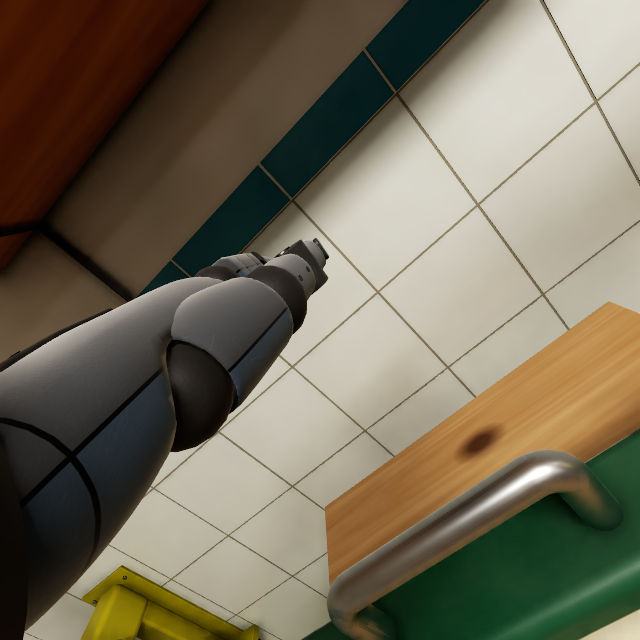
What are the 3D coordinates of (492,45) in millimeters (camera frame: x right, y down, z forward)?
(173, -275, 355)

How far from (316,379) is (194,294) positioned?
41.4 centimetres

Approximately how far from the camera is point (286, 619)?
688mm

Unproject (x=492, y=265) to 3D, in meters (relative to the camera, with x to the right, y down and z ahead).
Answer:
(0.214, -0.068, 0.440)

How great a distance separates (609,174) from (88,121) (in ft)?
1.80

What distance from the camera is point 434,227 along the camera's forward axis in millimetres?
420

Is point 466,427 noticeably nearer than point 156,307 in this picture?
No

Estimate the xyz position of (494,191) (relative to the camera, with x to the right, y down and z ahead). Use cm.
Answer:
(20.1, -14.8, 40.8)

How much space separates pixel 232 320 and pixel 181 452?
1.714 ft

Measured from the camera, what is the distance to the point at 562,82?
370mm

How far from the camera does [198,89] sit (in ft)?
1.18

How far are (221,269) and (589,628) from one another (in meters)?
0.20

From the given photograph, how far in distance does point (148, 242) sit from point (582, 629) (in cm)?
46.1

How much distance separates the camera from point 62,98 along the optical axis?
278 millimetres

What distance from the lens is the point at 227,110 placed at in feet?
1.21

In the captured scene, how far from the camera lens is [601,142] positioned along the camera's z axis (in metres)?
0.39

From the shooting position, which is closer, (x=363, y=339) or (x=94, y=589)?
(x=363, y=339)

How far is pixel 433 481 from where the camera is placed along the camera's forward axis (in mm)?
400

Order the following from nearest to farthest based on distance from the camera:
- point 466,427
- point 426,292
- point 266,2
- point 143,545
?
point 266,2, point 466,427, point 426,292, point 143,545

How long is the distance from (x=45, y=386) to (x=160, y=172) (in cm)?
40.1

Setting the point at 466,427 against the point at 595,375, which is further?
the point at 466,427

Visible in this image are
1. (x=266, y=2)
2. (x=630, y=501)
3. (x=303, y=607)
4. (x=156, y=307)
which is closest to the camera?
(x=156, y=307)

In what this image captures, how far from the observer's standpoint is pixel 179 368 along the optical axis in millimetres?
68
